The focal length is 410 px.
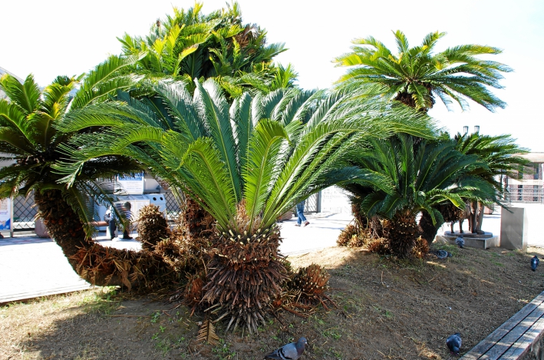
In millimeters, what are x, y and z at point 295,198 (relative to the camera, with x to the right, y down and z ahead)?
(286, 228, 5146)

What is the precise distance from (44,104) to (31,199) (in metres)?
10.1

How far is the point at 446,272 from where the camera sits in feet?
26.9

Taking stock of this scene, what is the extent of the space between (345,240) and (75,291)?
5.81 meters

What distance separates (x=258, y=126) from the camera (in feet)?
13.3

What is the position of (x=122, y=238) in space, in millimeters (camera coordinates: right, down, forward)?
(-4266, 1662, 11780)

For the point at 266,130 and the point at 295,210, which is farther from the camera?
the point at 295,210

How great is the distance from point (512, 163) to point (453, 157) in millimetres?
3344

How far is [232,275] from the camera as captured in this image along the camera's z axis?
4.74m

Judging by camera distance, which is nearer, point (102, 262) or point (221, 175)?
point (221, 175)

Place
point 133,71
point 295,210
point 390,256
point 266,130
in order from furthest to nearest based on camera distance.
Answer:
point 295,210, point 390,256, point 133,71, point 266,130

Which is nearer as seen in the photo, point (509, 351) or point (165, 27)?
point (509, 351)

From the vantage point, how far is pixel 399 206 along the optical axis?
24.5 ft

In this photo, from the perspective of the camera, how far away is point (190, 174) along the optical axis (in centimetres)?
503

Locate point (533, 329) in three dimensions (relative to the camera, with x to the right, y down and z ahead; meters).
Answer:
(3.57, 2.04, 5.67)

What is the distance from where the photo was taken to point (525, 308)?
6650 mm

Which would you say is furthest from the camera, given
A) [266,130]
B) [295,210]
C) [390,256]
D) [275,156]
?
[295,210]

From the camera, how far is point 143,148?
18.1ft

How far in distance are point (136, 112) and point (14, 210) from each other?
11262mm

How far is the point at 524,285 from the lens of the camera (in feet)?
27.6

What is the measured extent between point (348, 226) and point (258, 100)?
16.6 ft

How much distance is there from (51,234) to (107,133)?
176 cm

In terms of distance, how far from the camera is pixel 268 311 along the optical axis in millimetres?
5062
